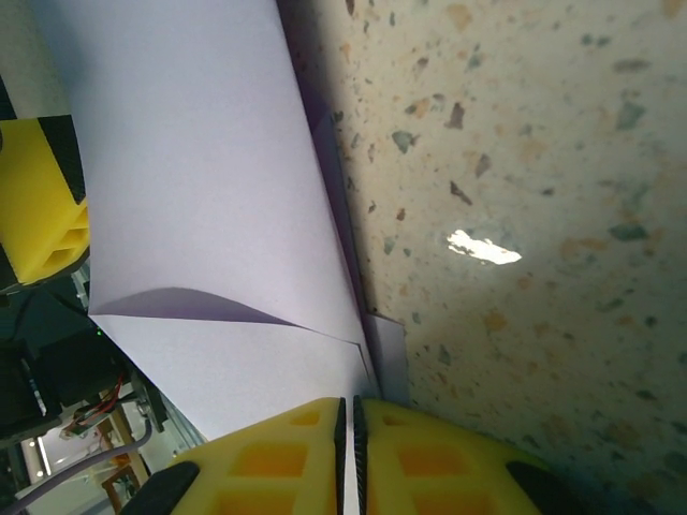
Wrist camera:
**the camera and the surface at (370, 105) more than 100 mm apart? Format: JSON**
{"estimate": false}

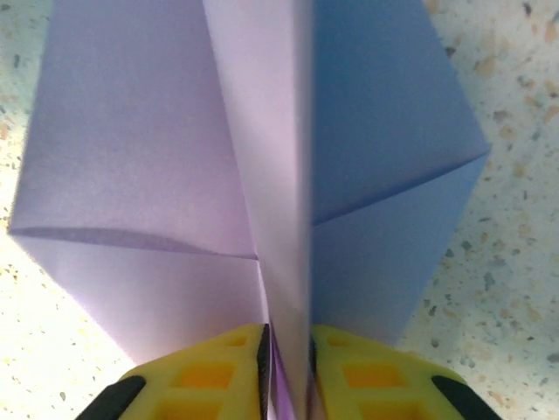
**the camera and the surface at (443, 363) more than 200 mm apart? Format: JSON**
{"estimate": false}

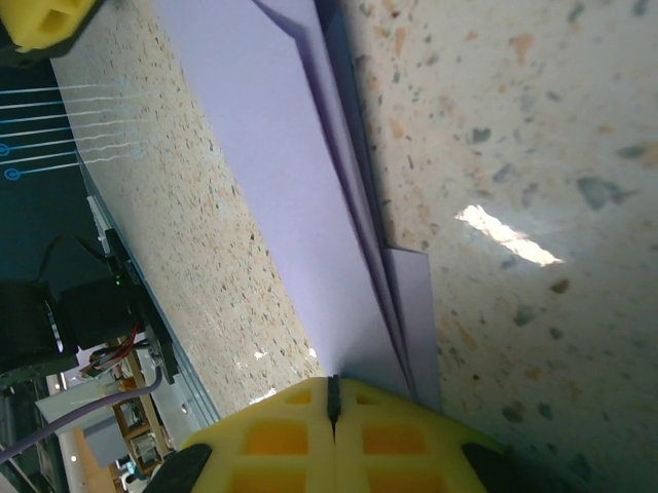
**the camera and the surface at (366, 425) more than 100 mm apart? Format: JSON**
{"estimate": false}

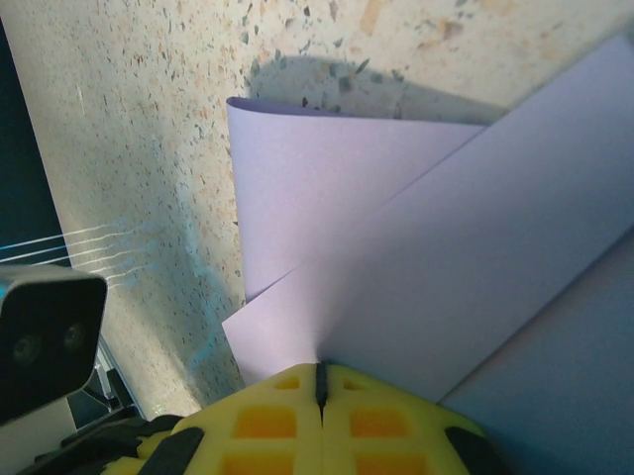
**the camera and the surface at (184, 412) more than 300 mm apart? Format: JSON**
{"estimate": false}

